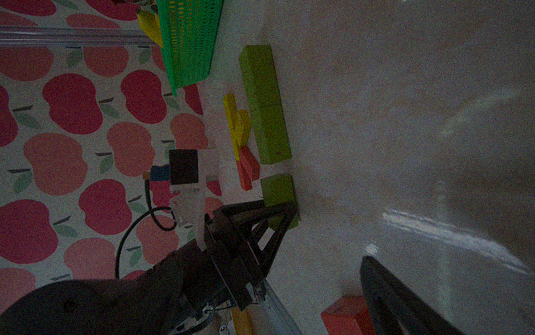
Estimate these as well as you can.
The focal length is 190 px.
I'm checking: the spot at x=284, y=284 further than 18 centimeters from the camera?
Yep
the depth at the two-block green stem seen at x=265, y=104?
20.8 centimeters
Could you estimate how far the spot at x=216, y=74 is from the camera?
43.2 centimeters
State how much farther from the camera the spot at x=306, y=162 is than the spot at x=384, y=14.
9.4 centimeters
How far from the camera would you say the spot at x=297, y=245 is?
25.9 centimeters
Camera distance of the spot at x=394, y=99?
11.0 centimeters
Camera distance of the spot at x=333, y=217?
18.0 centimeters
